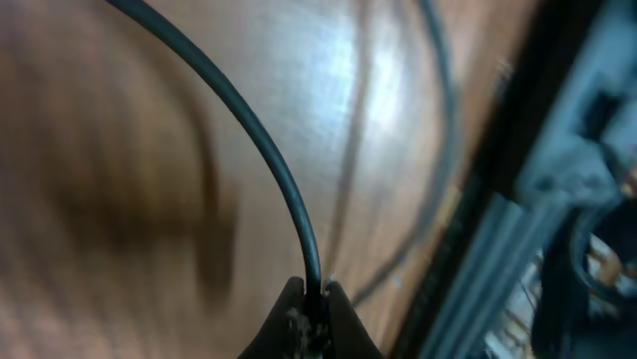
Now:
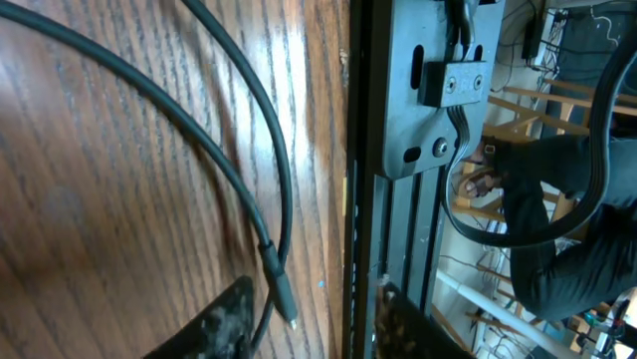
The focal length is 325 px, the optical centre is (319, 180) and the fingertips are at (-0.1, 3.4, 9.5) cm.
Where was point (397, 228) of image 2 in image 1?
[493, 254]
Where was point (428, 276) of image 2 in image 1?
[497, 308]
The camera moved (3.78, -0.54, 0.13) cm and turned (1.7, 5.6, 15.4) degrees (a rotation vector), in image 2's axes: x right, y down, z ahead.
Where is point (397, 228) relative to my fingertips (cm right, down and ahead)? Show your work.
Same point in image 1: (493, 254)
Lens distortion: small
Without the rotation = (493, 254) rotated by (-1.7, -5.6, -15.4) degrees = (469, 218)
Parallax in x = 469 - 397 = 72 px
Pixels from centre = 469 - 319 = 150 px
Depth = (focal length * move right - pixels from centre * move ahead) / parallax = (325 * 3.78 - 150 * 0.13) / 72 = (1228.5 - 19.5) / 72 = 1209 / 72 = 16.8 cm
Right of the camera = (x - centre x) * depth / focal length = (397 - 319) * 16.8 / 325 = 4.0 cm
Down from the camera = (y - centre y) * depth / focal length = (228 - 180) * 16.8 / 325 = 2.5 cm
From the fingertips = (right, down, depth) - fingertips = (4.0, 2.5, 16.8) - (-0.1, 3.4, 9.5) = (4.1, -0.9, 7.3) cm
Between the fingers? no
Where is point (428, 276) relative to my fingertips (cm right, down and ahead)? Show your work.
Same point in image 1: (497, 308)
Lens distortion: small
Without the rotation = (497, 308) rotated by (-1.7, -5.6, -15.4) degrees = (487, 266)
Parallax in x = 487 - 428 = 59 px
Pixels from centre = 487 - 319 = 168 px
Depth = (focal length * move right - pixels from centre * move ahead) / parallax = (325 * 3.78 - 168 * 0.13) / 59 = (1228.5 - 21.84) / 59 = 1206.66 / 59 = 20.5 cm
Right of the camera = (x - centre x) * depth / focal length = (428 - 319) * 20.5 / 325 = 6.9 cm
Down from the camera = (y - centre y) * depth / focal length = (276 - 180) * 20.5 / 325 = 6.1 cm
From the fingertips = (right, down, depth) - fingertips = (6.9, 6.1, 20.5) - (-0.1, 3.4, 9.5) = (7.0, 2.7, 11.0) cm
Between the fingers? no
